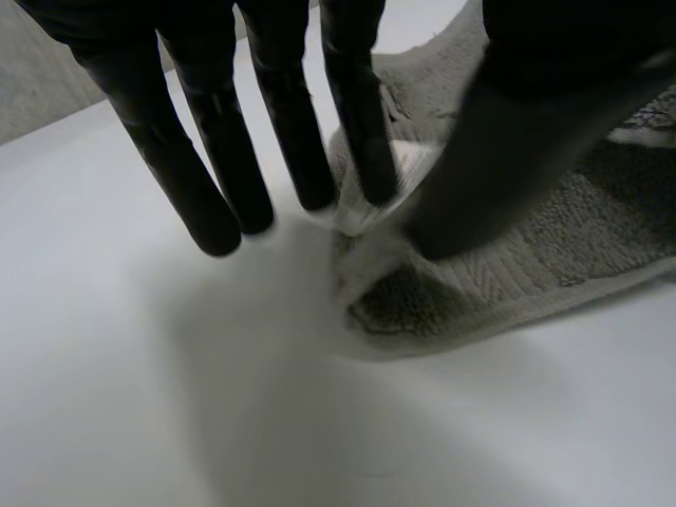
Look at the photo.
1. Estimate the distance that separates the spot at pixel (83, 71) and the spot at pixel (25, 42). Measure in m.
around 0.06 meters
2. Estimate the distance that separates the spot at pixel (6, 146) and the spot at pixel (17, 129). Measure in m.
around 0.05 meters
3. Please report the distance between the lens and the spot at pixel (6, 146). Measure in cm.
around 48 centimeters
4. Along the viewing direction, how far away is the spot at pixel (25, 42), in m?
around 0.49 meters
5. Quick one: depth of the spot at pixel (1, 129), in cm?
around 50 centimeters
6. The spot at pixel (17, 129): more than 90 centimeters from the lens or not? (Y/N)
N
